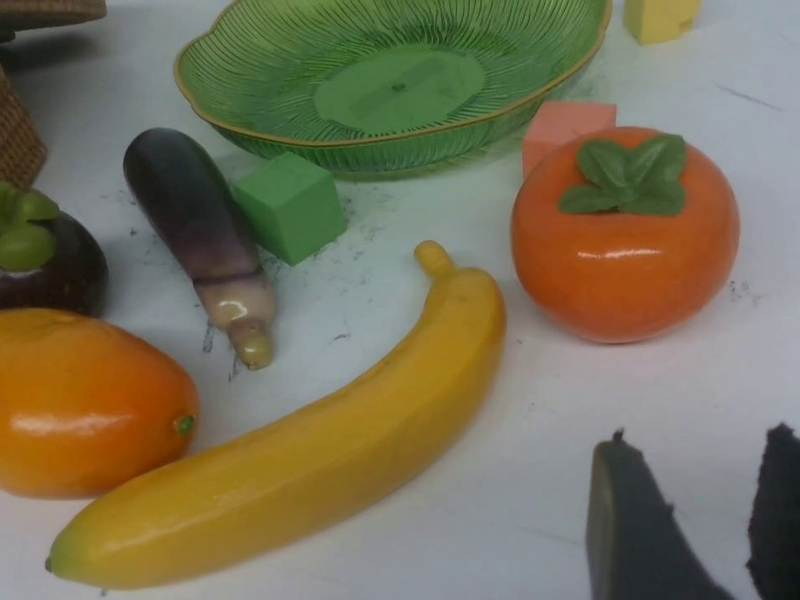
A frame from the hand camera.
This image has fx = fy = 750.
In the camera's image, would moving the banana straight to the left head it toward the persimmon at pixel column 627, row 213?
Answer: no
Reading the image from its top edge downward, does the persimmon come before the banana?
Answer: yes
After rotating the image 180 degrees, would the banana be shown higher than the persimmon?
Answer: yes
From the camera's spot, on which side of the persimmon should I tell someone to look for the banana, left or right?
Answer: left
